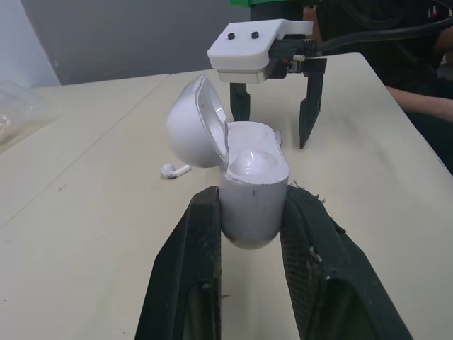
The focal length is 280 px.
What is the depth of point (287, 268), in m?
0.079
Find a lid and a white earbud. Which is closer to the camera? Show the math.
Lid: pixel (197, 127), depth ≈ 7.5 cm
White earbud: pixel (167, 170), depth ≈ 27.4 cm
Depths: 7.5 < 27.4
Closer: lid
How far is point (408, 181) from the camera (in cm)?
22.6
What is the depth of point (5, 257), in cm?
22.3
